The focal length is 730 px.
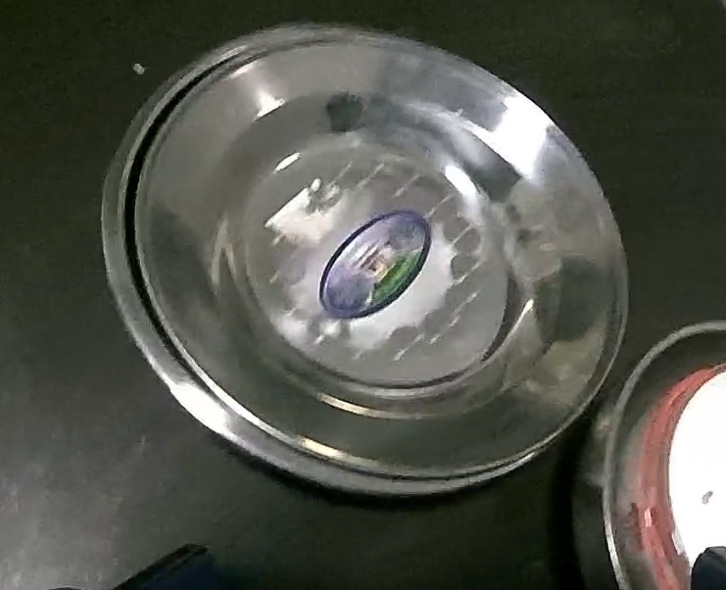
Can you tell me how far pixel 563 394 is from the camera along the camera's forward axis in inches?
8.35

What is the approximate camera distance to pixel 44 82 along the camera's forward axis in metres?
0.241

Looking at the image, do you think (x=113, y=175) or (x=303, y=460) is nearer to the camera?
(x=303, y=460)

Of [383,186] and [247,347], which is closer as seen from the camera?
[247,347]

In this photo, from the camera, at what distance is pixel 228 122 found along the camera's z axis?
0.748 ft

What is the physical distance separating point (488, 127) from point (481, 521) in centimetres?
13.7

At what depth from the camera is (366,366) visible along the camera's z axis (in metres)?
0.221

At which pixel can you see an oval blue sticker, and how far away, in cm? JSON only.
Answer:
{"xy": [364, 263], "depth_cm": 23.8}

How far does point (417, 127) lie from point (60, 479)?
6.52 inches

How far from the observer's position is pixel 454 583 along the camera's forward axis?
8.07 inches

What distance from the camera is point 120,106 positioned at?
0.247 metres

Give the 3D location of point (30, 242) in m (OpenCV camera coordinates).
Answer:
(-0.105, -0.018, 0.214)

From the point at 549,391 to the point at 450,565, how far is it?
6.1cm

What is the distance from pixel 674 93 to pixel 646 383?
0.738ft

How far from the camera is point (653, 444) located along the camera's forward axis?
18.5 cm

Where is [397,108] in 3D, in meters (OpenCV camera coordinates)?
(0.011, -0.066, 0.255)

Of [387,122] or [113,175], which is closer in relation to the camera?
[113,175]

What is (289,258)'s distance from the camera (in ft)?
0.754
